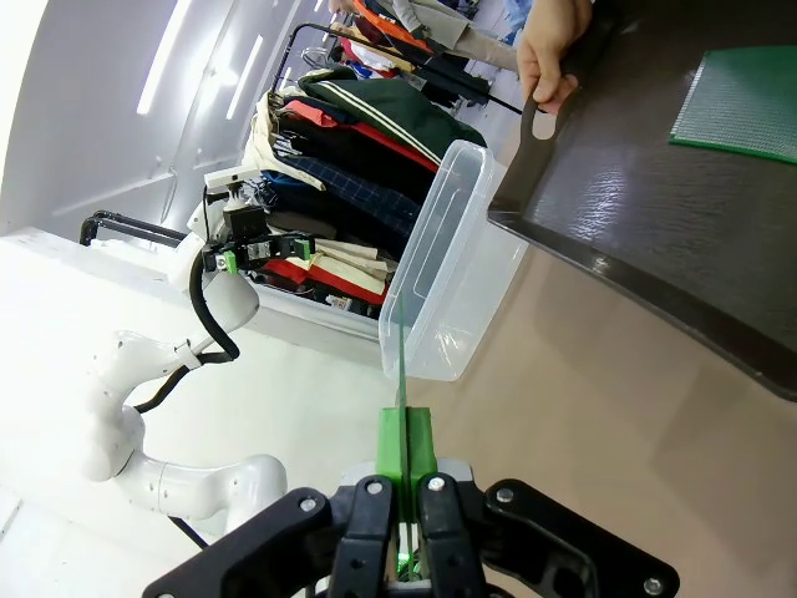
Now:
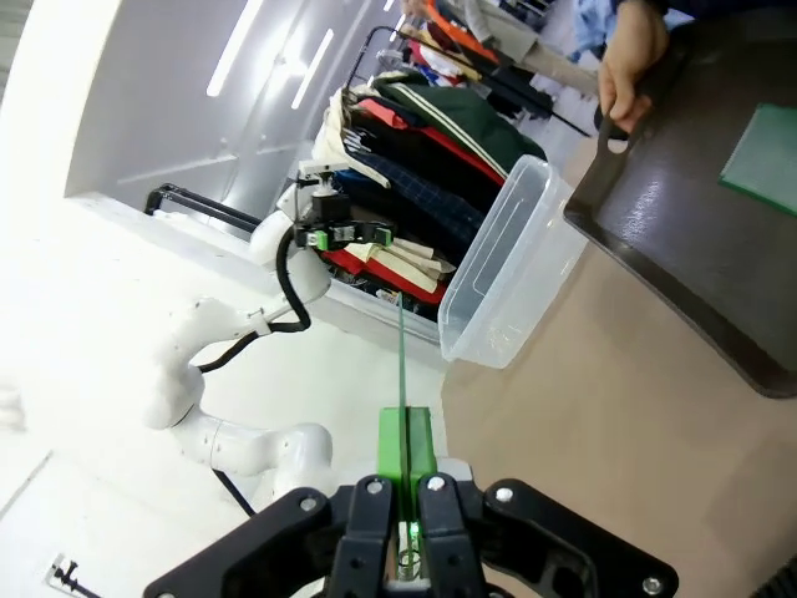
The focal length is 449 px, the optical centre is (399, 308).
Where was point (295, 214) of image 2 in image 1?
[207, 234]
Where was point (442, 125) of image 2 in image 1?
[373, 119]
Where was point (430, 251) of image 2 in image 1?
[373, 251]
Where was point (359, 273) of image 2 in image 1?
[304, 281]
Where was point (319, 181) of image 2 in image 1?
[229, 193]
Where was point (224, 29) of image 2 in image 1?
[148, 44]
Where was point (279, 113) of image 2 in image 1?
[214, 126]
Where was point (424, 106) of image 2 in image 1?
[352, 101]
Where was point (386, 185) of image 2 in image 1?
[321, 187]
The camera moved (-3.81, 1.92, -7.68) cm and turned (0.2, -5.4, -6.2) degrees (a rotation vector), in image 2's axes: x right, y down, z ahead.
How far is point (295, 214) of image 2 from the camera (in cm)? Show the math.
Match in image 1: (207, 234)
Lens distortion: too large to triangulate
Estimated depth: about 71.2 cm
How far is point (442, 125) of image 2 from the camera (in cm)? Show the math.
Match in image 1: (373, 119)
Lens distortion: too large to triangulate
Estimated depth: about 159.5 cm
